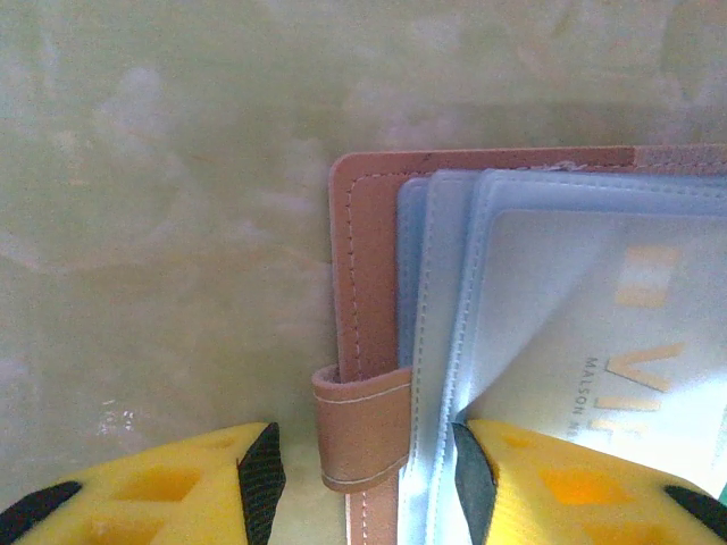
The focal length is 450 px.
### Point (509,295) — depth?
75 mm.

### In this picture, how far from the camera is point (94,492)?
61 mm.

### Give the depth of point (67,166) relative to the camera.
72 mm.

